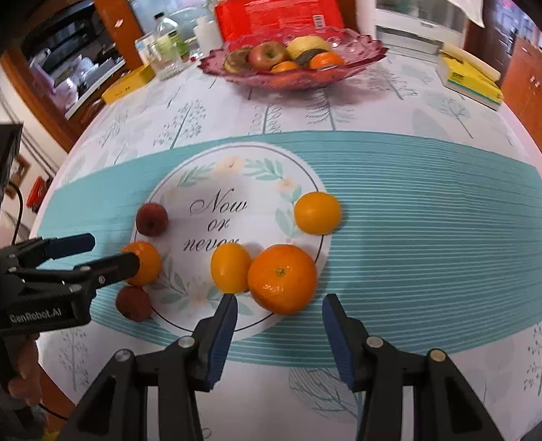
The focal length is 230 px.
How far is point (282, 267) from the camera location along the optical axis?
131 mm

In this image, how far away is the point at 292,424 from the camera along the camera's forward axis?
10.6cm

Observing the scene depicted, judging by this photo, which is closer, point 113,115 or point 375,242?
point 375,242

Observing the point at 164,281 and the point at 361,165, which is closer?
the point at 164,281

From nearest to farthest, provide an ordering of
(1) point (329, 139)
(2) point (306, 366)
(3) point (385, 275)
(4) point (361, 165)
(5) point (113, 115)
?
(2) point (306, 366)
(3) point (385, 275)
(4) point (361, 165)
(1) point (329, 139)
(5) point (113, 115)

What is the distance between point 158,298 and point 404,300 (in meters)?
0.203

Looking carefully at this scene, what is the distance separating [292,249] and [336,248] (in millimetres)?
45

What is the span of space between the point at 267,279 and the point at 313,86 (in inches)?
9.40

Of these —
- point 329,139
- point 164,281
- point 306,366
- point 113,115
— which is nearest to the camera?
point 306,366

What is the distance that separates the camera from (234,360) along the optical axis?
0.452 feet

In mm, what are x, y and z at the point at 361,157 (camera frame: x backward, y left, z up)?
(-206, -90, 65)

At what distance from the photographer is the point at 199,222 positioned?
202 millimetres

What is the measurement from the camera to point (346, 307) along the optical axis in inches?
5.64

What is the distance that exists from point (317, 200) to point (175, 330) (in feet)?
0.498

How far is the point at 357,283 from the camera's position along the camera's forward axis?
0.150 metres

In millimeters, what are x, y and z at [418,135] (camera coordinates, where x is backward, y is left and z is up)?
(-211, -175, 106)

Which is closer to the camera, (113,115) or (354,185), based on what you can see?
(354,185)

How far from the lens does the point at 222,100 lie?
0.310 metres

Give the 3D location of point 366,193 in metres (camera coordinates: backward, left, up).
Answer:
(-0.185, -0.085, 0.025)

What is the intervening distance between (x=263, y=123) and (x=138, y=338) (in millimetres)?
270

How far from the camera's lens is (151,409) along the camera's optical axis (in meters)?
0.120

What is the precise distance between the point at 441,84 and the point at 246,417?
557 mm

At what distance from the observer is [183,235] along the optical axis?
0.198m
